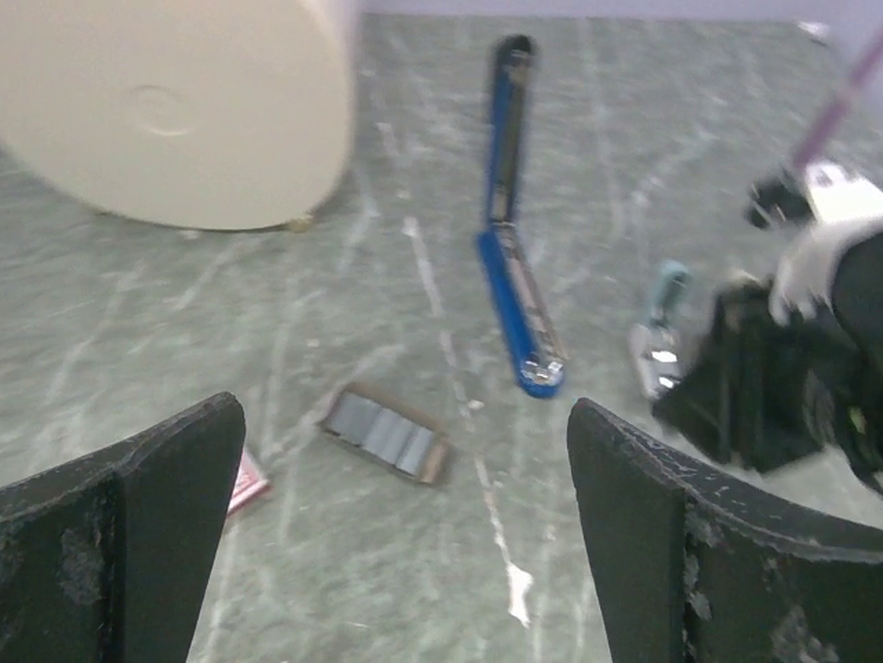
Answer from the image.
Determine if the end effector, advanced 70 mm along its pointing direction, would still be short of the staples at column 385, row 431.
yes
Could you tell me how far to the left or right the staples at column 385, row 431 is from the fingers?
24 mm left
